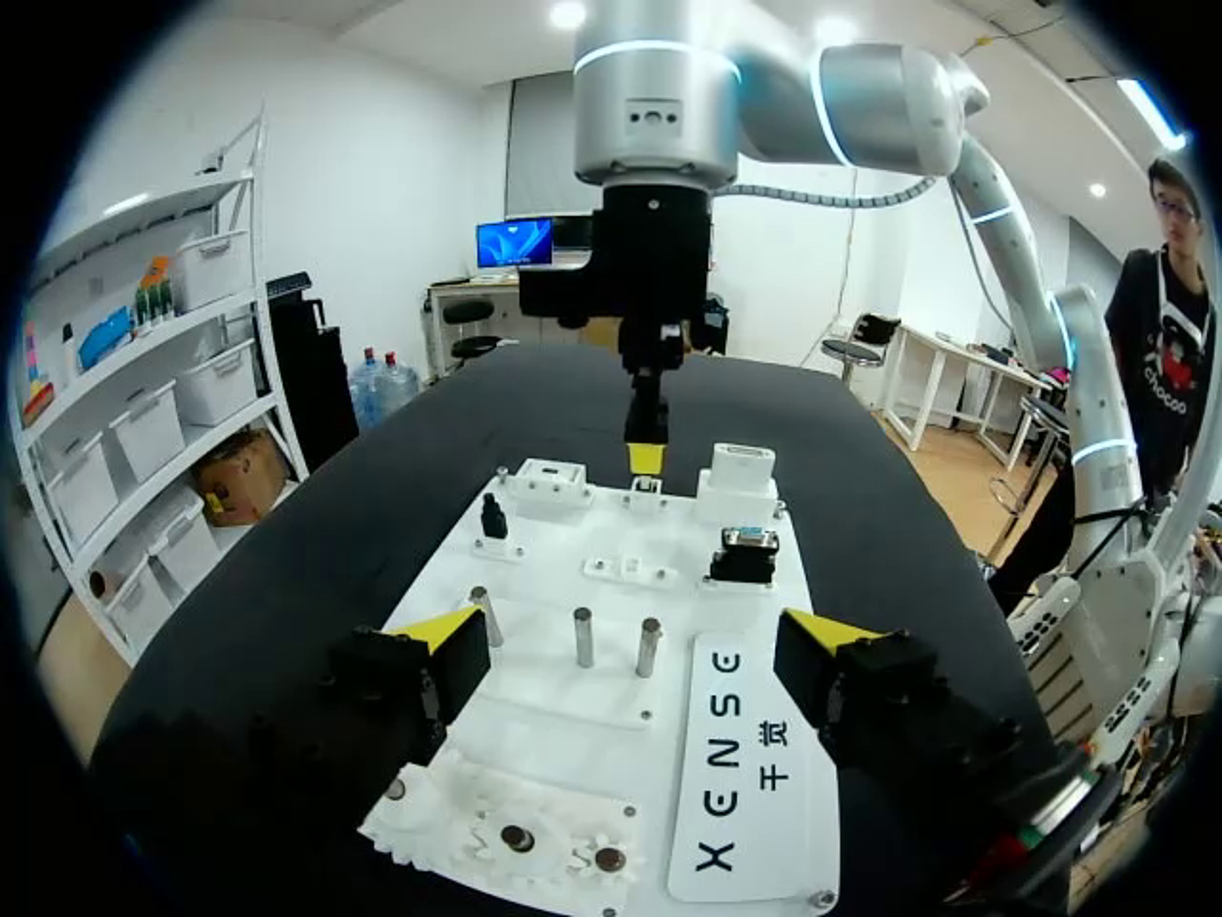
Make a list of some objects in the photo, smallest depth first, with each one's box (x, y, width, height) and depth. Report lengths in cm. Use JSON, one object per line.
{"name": "metal cylindrical peg", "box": [636, 617, 27, 61], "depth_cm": 15.9}
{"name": "metal cylindrical peg", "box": [573, 608, 21, 61], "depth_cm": 16.5}
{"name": "black rectangular connector", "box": [708, 527, 71, 58], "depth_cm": 22.4}
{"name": "small black connector", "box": [481, 493, 27, 48], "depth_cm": 24.5}
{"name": "black stool", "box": [821, 313, 78, 73], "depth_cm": 166.6}
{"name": "black stool", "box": [441, 300, 59, 65], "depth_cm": 200.5}
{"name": "computer monitor", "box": [475, 220, 79, 49], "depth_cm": 259.9}

